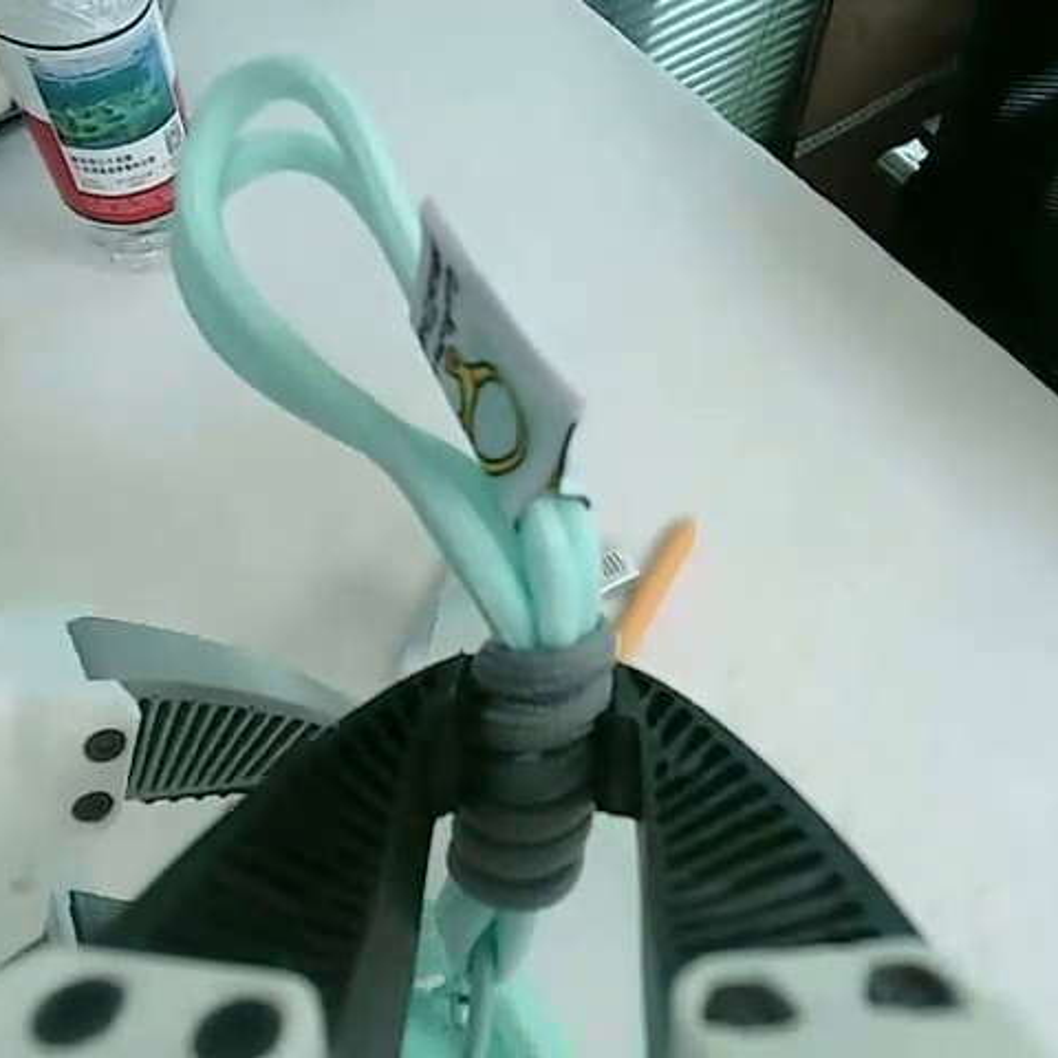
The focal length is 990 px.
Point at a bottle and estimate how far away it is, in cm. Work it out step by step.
Pixel: (87, 111)
Edge pixels: (37, 142), (177, 90)
Size in the image = sqrt((177 - 37)**2 + (142 - 90)**2) = 149 px
Actual size ~ 5.8 cm
Distance from the camera = focal length * actual size / size in the image = 990 * 5.8 / 149 = 38.5 cm
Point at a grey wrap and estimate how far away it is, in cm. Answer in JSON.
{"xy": [530, 772], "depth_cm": 12.7}
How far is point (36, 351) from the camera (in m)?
0.43
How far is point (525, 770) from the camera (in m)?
0.13
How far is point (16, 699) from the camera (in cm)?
14.9
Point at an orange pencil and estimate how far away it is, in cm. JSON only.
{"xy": [655, 580], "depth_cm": 42.4}
